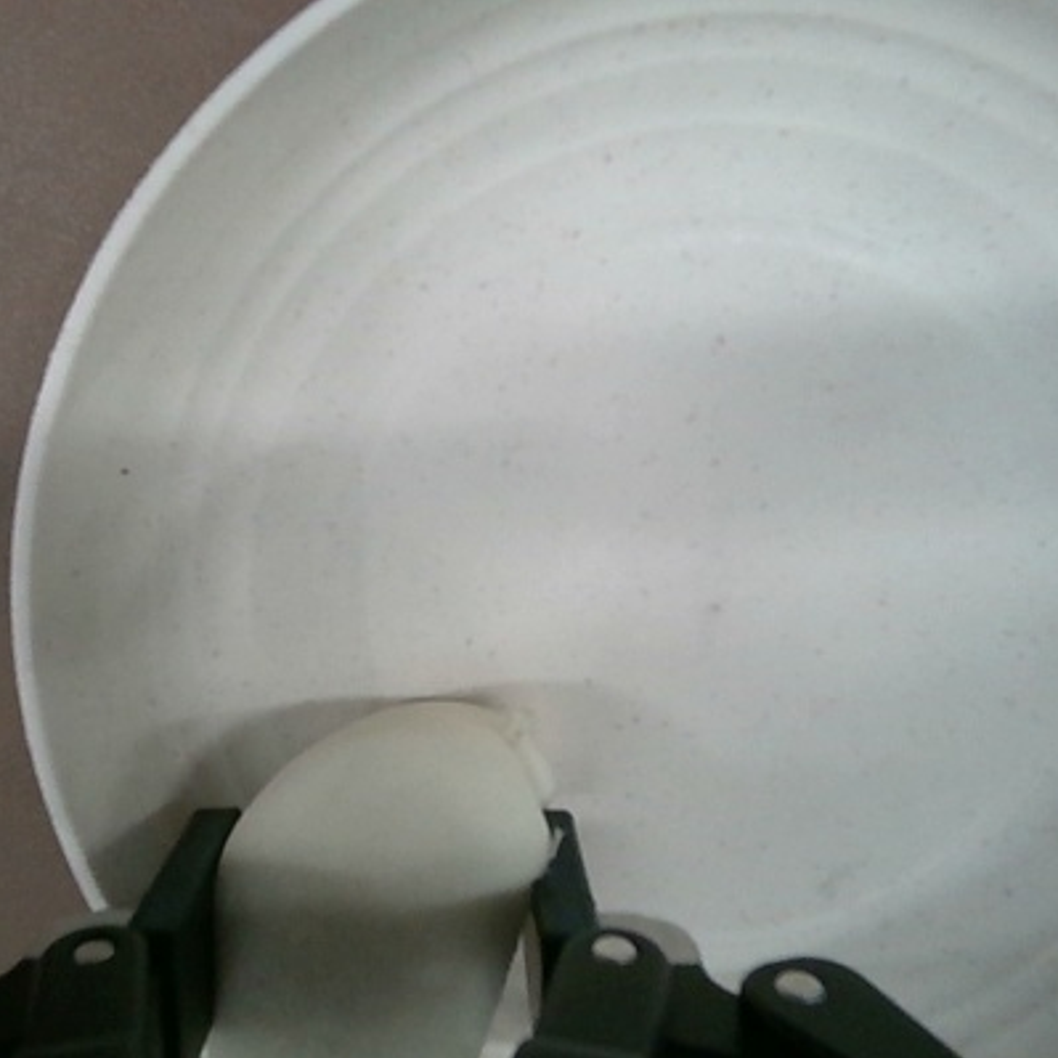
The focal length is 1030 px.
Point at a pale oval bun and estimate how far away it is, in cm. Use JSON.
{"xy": [377, 918], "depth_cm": 12.8}
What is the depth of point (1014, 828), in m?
0.16
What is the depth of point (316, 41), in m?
0.12
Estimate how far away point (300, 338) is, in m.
0.14
